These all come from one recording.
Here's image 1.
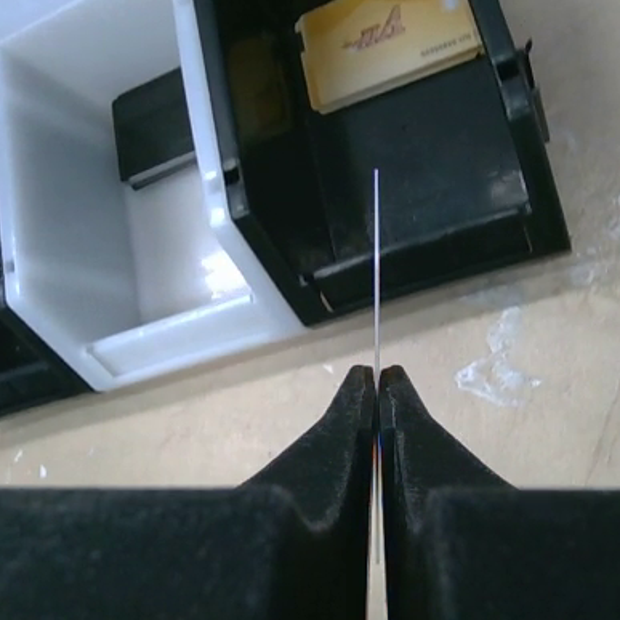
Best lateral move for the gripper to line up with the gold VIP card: right.
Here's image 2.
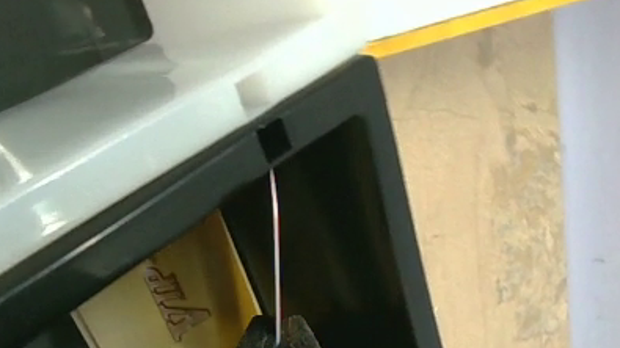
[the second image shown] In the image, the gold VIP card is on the left.
